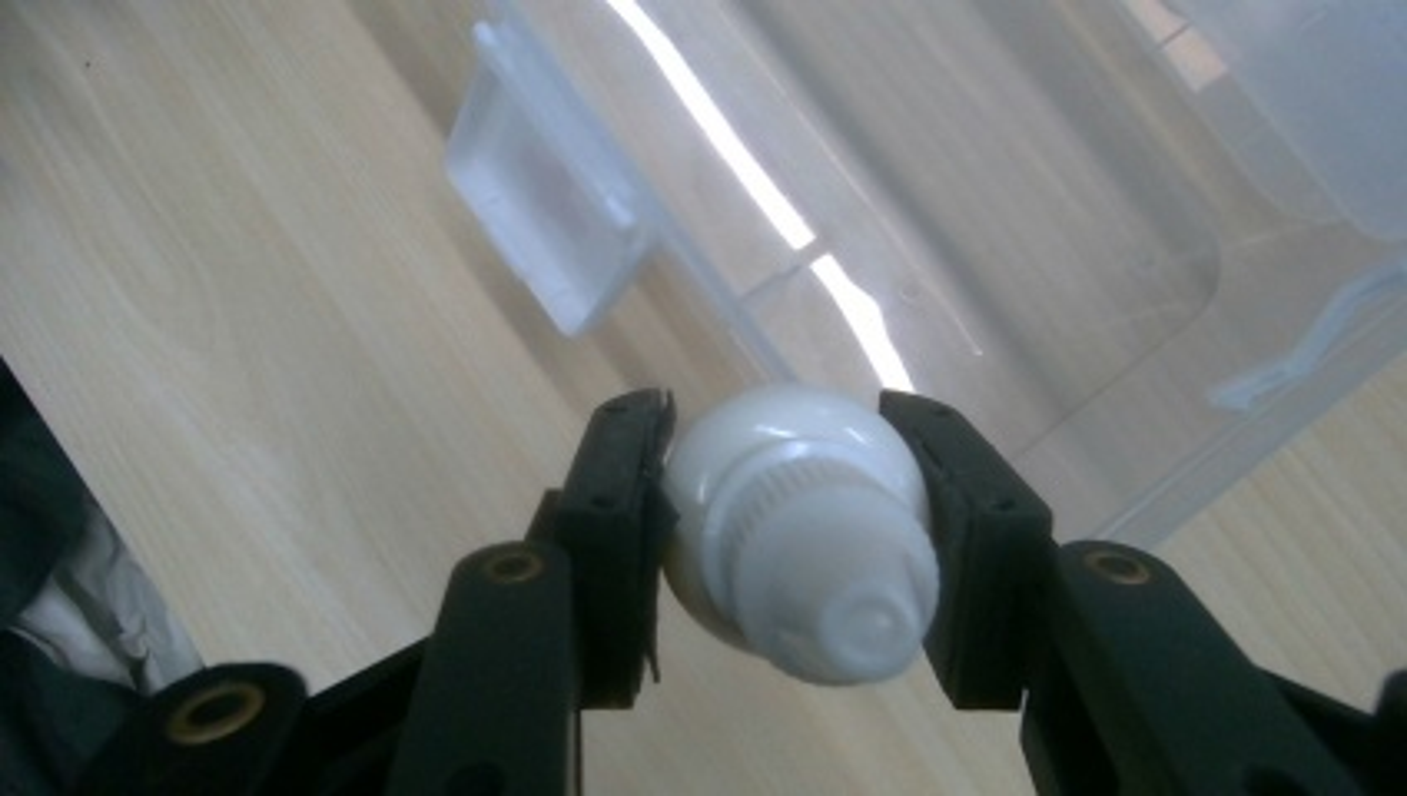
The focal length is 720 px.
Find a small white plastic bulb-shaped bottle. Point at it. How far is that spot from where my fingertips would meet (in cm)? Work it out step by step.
Where the fingertips would meet: at (759, 439), depth ~ 11.2 cm
Small white plastic bulb-shaped bottle: at (798, 558), depth ~ 6.8 cm
Ahead = object depth - fingertip depth = 6.8 - 11.2 = -4.4 cm
Right of the fingertips ~ 0.0 cm
Down from the fingertips ~ 0.9 cm
Straight-line distance = sqrt(ahead**2 + right**2 + down**2) = sqrt((-4.4)**2 + 0.0**2 + 0.9**2) = 4.5 cm
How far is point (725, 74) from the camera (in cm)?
27.2
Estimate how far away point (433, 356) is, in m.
0.26
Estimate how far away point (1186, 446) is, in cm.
26.5
